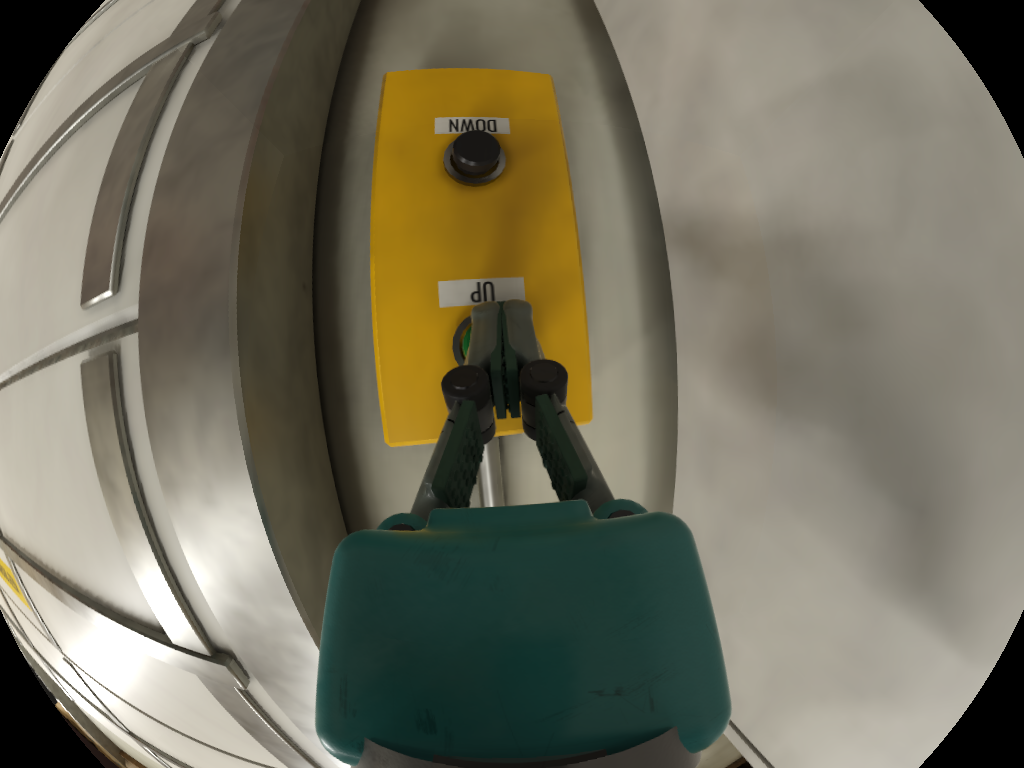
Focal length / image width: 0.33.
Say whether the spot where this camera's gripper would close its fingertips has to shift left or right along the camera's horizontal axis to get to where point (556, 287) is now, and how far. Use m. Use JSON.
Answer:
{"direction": "right", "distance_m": 0.028}

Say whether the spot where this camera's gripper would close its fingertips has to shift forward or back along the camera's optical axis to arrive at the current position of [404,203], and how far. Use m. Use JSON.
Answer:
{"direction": "forward", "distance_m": 0.026}

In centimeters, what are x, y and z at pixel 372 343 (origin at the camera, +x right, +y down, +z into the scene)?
(-10.2, -3.0, 23.0)

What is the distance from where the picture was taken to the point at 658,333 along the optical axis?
27.4 centimetres

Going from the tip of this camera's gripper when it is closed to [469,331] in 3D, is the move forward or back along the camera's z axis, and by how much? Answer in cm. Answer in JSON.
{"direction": "forward", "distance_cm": 2.3}

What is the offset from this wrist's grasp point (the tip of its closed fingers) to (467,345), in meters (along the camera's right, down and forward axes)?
(-0.018, -0.002, 0.023)

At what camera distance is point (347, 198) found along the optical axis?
0.215 metres

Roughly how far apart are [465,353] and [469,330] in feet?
0.037

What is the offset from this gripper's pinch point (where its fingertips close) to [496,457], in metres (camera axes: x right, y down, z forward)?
(-0.007, 0.067, 0.092)

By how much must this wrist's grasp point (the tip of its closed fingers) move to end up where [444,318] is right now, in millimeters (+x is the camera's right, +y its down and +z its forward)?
(-32, -18, 36)

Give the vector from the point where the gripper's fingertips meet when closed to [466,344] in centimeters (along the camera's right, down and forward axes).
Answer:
(-1.8, -0.2, 2.3)

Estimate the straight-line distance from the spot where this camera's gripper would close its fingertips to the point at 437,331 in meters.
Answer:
0.052

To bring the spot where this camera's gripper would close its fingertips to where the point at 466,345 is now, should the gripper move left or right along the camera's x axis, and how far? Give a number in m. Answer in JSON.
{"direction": "left", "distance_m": 0.018}

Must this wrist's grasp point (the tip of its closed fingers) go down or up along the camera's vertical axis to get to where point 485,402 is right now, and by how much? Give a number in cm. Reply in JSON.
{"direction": "down", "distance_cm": 2.2}

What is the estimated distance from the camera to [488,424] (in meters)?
0.110

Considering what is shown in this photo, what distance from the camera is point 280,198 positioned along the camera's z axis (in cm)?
14.8

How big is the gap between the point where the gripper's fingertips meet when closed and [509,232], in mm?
78

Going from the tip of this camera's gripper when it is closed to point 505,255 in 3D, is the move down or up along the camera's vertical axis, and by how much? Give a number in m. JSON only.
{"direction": "up", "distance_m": 0.053}
